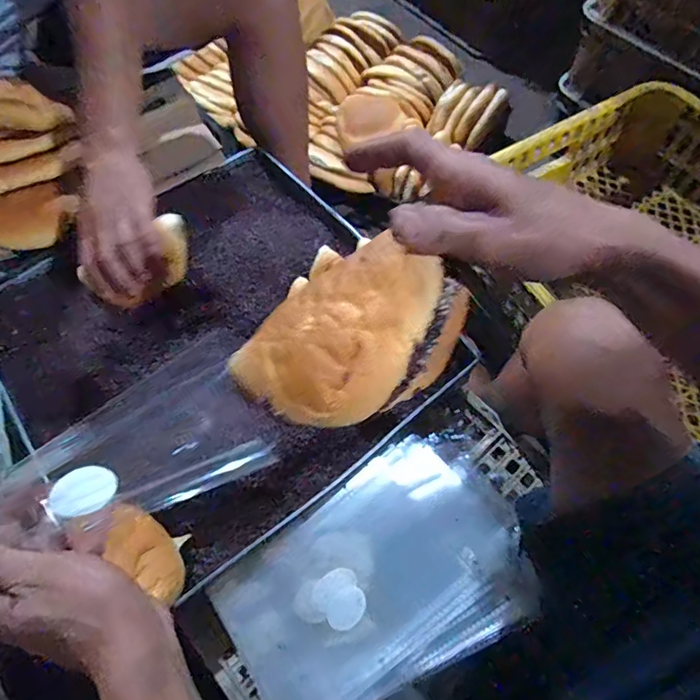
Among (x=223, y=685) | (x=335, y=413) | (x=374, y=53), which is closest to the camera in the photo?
(x=335, y=413)

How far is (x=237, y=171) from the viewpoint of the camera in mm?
711

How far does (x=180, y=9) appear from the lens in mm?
653

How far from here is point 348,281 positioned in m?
0.26

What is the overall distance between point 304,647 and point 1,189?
653 millimetres

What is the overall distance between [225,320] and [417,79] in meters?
0.75

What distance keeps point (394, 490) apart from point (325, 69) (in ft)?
3.05

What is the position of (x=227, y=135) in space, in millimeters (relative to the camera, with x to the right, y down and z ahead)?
(-184, -321, 737)

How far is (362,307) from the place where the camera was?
0.839 ft

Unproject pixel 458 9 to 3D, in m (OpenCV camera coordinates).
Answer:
(0.283, -0.891, 1.287)

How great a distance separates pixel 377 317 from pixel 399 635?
1.073ft

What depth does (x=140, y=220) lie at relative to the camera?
0.53 m

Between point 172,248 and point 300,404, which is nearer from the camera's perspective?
point 300,404

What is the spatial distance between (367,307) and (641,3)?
2.827 ft

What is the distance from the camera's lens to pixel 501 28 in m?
1.21

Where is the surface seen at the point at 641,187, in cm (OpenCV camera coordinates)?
(49.1, -27.5, 83.0)

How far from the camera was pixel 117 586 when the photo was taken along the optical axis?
0.873 feet

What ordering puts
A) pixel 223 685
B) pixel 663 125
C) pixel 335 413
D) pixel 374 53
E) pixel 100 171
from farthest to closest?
1. pixel 374 53
2. pixel 663 125
3. pixel 100 171
4. pixel 223 685
5. pixel 335 413

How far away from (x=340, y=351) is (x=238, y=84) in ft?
2.09

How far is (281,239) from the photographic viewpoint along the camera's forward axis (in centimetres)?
64.5

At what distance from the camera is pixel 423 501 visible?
476 millimetres

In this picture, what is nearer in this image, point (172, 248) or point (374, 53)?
point (172, 248)

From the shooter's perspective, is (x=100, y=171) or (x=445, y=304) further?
(x=100, y=171)
